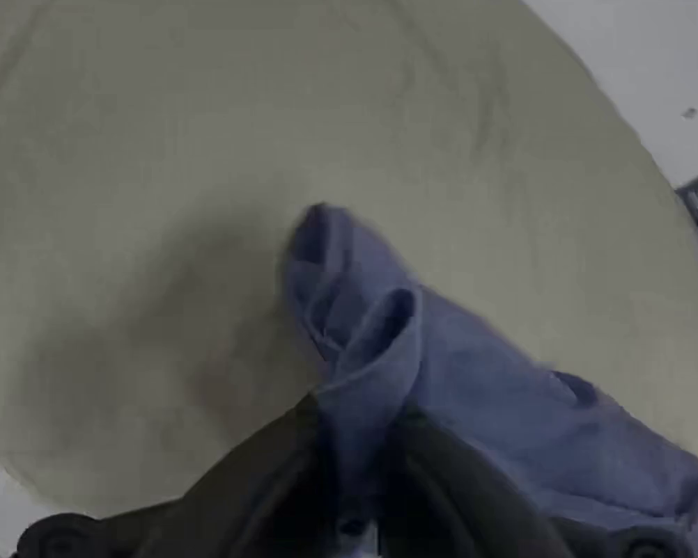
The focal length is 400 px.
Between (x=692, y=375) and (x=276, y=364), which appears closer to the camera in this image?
(x=276, y=364)

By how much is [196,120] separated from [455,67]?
0.288 m

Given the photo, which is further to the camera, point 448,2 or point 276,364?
point 448,2

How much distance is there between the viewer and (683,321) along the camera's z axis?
0.502 m

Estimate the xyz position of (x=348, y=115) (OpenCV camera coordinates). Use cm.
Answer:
(-0.1, -10.9, 24.7)

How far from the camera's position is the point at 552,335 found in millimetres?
277

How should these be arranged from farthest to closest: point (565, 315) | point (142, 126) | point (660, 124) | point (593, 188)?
point (660, 124) > point (593, 188) > point (565, 315) > point (142, 126)

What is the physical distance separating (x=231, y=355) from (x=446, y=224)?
163 millimetres

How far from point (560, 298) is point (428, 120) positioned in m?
0.184

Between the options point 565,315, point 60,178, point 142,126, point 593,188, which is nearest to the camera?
point 60,178

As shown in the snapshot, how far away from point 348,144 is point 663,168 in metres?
1.259

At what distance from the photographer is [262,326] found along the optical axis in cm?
17.8

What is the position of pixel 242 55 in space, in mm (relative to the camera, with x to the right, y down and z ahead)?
(-70, -142, 220)

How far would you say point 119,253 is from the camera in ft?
0.501

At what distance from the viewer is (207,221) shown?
0.178 metres

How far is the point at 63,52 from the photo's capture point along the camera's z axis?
159 millimetres

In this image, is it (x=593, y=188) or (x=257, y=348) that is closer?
(x=257, y=348)

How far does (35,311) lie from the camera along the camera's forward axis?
129mm

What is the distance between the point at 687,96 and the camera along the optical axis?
770mm

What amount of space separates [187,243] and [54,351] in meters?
0.076

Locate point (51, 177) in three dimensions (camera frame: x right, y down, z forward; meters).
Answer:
(-0.137, -0.042, 0.144)

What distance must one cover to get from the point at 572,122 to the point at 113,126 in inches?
24.04

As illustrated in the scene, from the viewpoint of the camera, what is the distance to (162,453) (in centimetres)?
13.9
